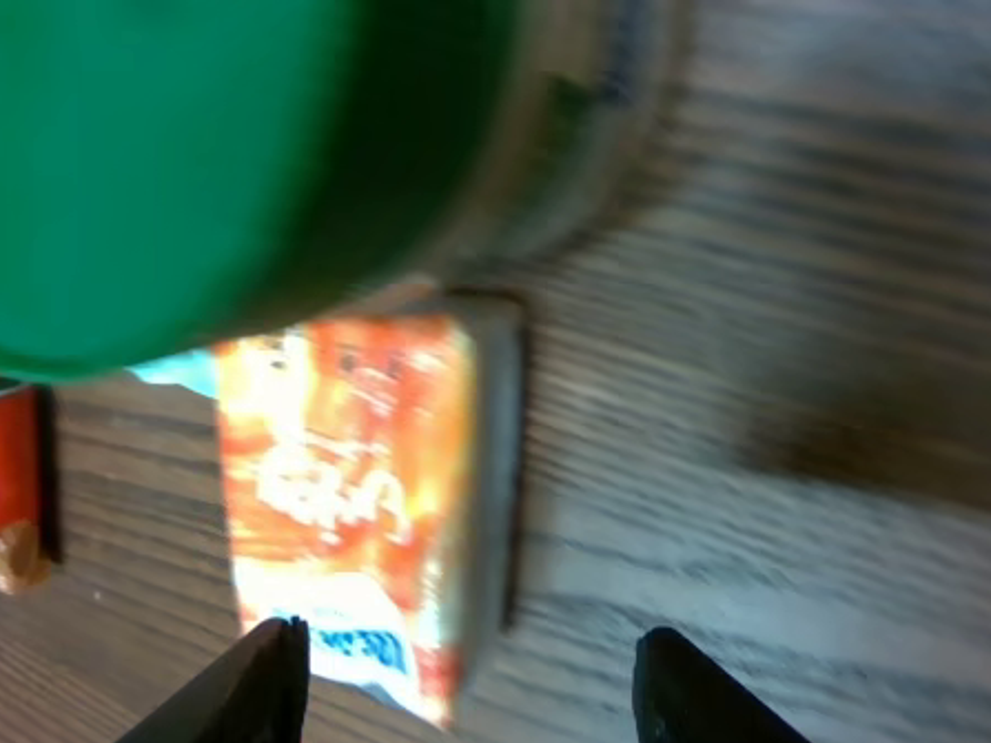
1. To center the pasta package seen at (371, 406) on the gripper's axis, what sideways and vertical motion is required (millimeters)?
It's 16 millimeters left and 23 millimeters up.
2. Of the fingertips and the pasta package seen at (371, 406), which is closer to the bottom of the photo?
The fingertips are closer to the bottom edge than the pasta package seen at (371, 406).
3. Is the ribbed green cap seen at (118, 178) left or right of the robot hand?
The ribbed green cap seen at (118, 178)? left.
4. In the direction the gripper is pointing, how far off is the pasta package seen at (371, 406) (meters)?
Approximately 0.030 meters.
